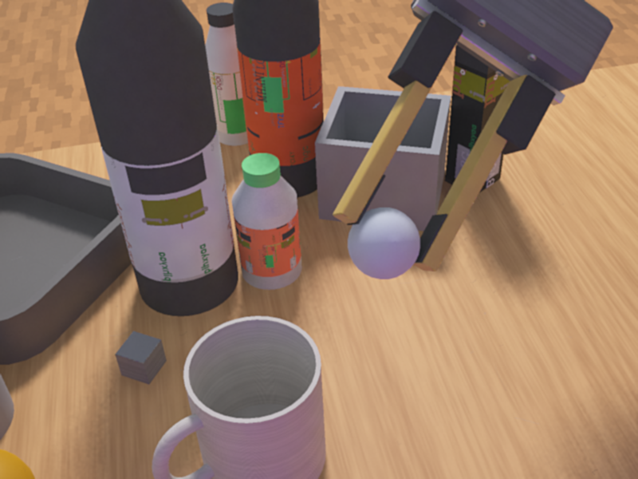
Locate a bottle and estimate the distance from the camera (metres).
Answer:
(266,224), 0.635 metres

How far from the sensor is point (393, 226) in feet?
1.366

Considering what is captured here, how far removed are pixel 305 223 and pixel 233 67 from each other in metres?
0.181

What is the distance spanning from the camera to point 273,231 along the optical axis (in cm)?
64.1

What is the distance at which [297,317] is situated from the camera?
656 millimetres

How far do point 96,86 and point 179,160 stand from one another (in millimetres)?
76

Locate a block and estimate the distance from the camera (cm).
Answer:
(140, 357), 59.6 cm

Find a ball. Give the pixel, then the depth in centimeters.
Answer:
(383,243), 41.4 centimeters

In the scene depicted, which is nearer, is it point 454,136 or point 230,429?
point 230,429

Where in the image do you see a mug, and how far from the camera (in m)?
(252, 387), 0.571 m

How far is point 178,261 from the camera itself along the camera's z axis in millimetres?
622

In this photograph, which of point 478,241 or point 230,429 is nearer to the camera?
point 230,429

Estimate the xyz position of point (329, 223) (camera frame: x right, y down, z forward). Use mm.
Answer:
(10, -15, 747)

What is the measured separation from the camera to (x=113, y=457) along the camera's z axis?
22.03 inches

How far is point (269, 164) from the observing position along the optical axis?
62.8cm

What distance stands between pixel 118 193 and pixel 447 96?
0.330 meters

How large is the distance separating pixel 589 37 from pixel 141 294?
0.418 m

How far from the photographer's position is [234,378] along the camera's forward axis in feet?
1.828

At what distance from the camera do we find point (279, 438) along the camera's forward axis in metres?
0.479

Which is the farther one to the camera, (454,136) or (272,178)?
(454,136)

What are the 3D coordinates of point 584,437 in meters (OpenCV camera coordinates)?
(0.188, 0.140, 0.556)
